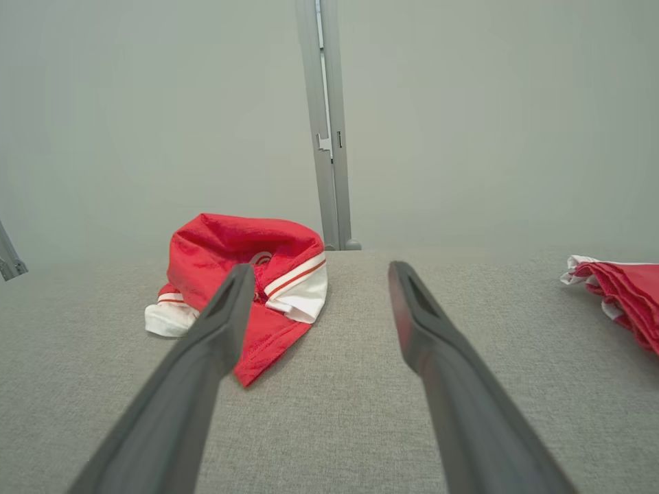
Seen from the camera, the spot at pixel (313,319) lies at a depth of 33 centimetres.
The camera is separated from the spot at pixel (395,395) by 26 centimetres.
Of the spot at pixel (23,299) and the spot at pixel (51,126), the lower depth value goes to the spot at pixel (23,299).
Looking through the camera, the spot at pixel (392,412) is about 25 centimetres away.
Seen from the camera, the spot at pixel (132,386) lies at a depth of 28 centimetres.
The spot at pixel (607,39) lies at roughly 61 centimetres from the camera.
